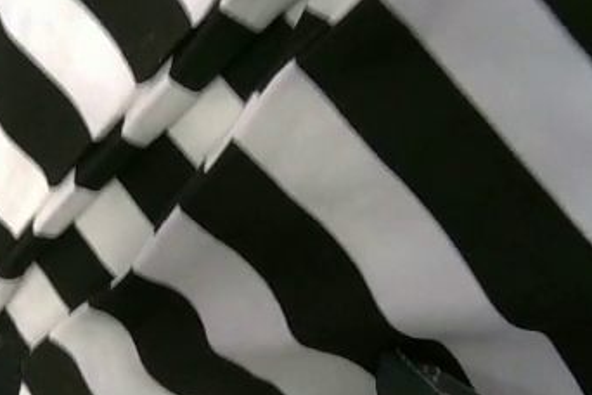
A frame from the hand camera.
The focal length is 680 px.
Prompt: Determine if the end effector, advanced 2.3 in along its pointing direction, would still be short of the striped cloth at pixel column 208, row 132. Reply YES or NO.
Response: NO

